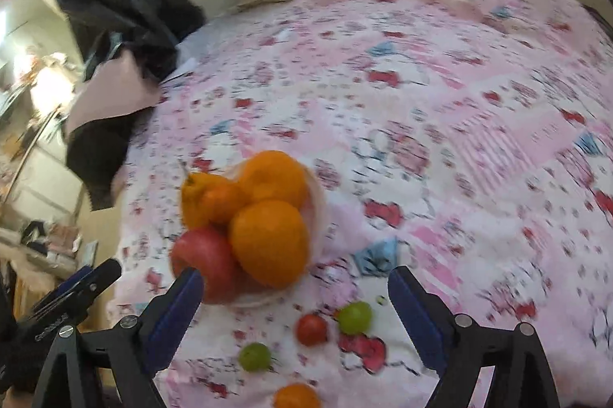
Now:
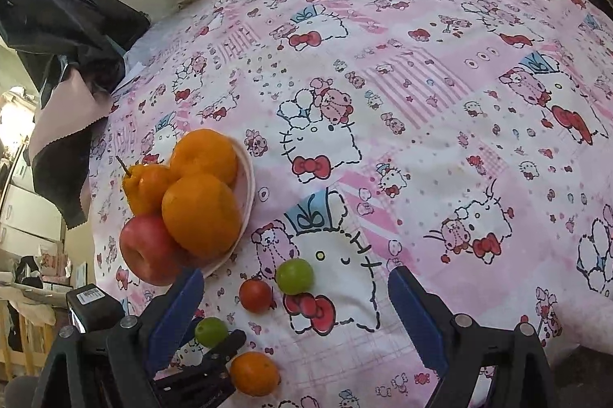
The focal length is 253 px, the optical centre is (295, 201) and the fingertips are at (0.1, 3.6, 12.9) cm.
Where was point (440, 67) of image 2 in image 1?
[510, 138]
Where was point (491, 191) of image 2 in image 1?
[536, 263]
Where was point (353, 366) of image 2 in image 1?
[394, 404]
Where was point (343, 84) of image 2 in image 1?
[421, 135]
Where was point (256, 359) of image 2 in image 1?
[299, 390]
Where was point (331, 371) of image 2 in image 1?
[372, 407]
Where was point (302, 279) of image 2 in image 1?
[362, 321]
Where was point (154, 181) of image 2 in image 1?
[224, 199]
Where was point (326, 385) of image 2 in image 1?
out of view
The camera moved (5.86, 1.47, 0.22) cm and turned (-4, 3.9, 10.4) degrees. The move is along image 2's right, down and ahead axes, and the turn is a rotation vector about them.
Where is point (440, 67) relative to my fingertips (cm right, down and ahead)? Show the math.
Match in image 1: (510, 138)
Lens distortion: too large to triangulate
Depth by eye ≈ 21.5 cm
Right of the camera ≈ 16.0 cm
Down from the camera ≈ -14.7 cm
From the fingertips = (right, down, depth) − fingertips = (16.0, -14.7, 21.5) − (0.1, 3.6, 12.9) = (15.9, -18.3, 8.6) cm
Between the fingers? no
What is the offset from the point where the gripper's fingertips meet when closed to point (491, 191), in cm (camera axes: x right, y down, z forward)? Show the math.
Match in image 1: (536, 263)
Lens distortion: too large to triangulate
Depth by eye ≈ 16.1 cm
Right of the camera ≈ 16.1 cm
Down from the camera ≈ -0.7 cm
From the fingertips = (right, down, depth) − fingertips = (16.1, -0.7, 16.1) − (0.1, 3.6, 12.9) = (16.0, -4.3, 3.2) cm
Between the fingers? no
